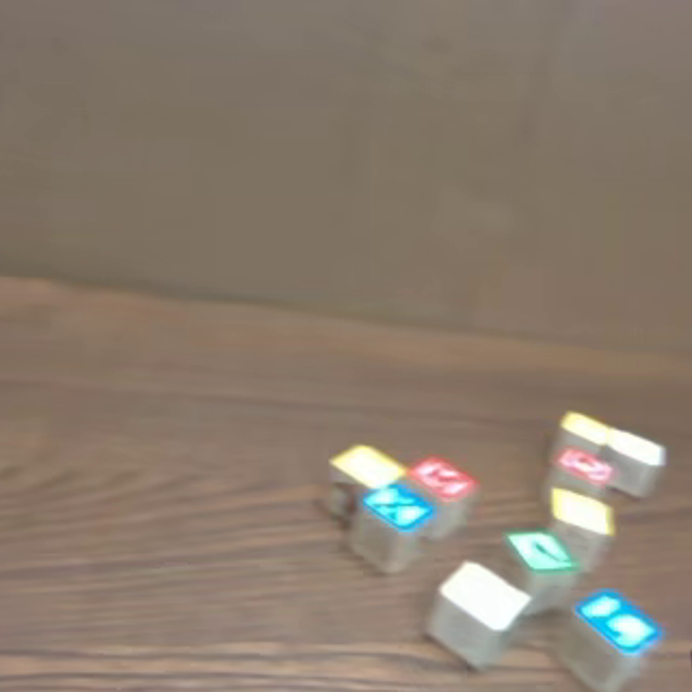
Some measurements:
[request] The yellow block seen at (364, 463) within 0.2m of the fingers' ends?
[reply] no
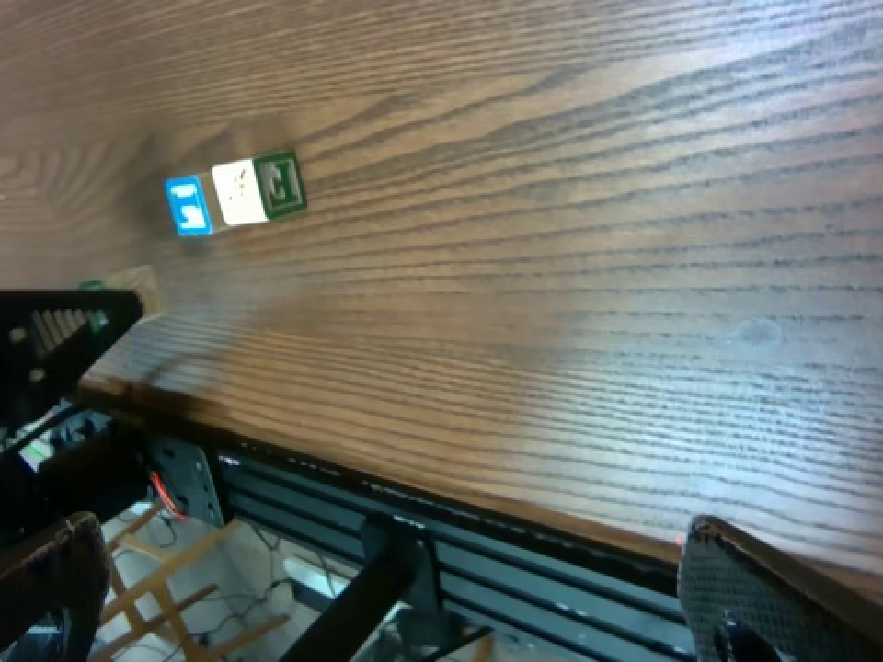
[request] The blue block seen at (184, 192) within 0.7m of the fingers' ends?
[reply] yes
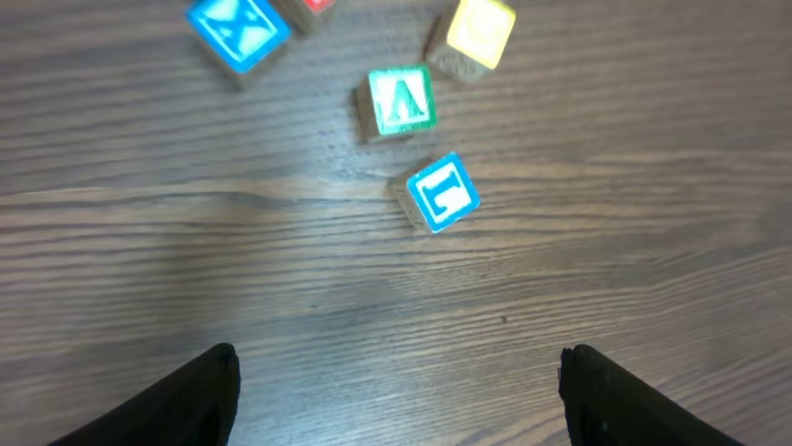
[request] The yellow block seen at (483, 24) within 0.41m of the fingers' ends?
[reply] yes
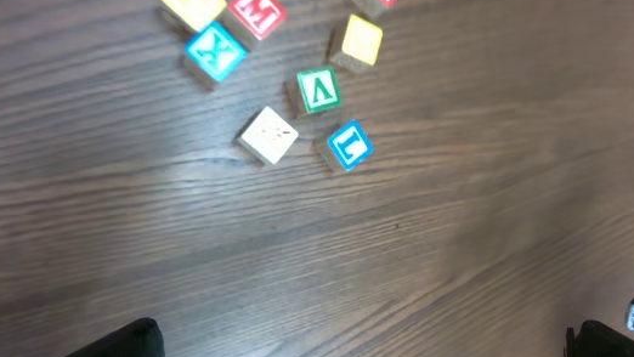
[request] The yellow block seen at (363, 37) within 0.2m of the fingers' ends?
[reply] no
